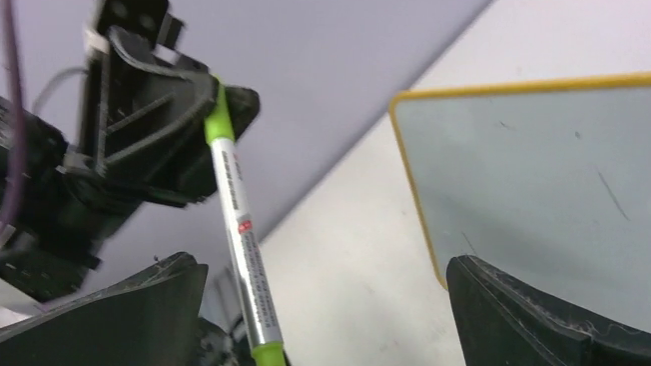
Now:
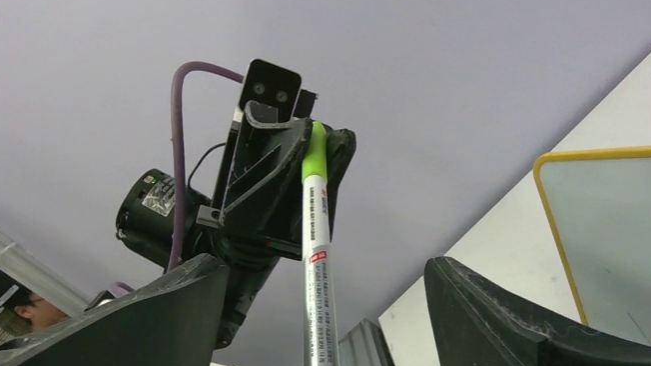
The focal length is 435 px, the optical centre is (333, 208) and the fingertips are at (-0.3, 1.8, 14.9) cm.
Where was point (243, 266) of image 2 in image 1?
[106, 210]
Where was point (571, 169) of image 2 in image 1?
[421, 106]
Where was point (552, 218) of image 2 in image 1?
[405, 150]
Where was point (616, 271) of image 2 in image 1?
[454, 198]
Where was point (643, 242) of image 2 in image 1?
[476, 171]
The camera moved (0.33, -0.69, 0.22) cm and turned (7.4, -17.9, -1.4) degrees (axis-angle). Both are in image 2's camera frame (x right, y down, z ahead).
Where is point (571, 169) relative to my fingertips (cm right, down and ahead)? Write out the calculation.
Same point in image 1: (421, 106)
Lens distortion: small
Without the rotation = (421, 106) rotated by (-7.4, 17.9, 1.4) degrees = (576, 160)
Disparity in y = 160 - 169 = -9 px, too small to triangulate
Estimated depth ≈ 30.7 cm
Right of the camera ≈ 17.0 cm
Down from the camera ≈ -2.8 cm
From the fingertips = (right, down, depth) - fingertips = (17.0, -2.8, 30.7) - (-0.3, 1.8, 14.9) = (17.3, -4.6, 15.8) cm
Is that point where the fingertips would close? no
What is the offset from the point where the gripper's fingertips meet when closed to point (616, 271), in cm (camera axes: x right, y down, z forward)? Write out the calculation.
Same point in image 1: (454, 198)
Lens distortion: small
Without the rotation = (454, 198) rotated by (-7.4, 17.9, 1.4) degrees = (621, 263)
Disparity in y = 263 - 271 = -8 px, too small to triangulate
Estimated depth ≈ 31.1 cm
Right of the camera ≈ 20.5 cm
Down from the camera ≈ 4.6 cm
From the fingertips = (right, down, depth) - fingertips = (20.5, 4.6, 31.1) - (-0.3, 1.8, 14.9) = (20.8, 2.8, 16.2) cm
Is that point where the fingertips would close? no
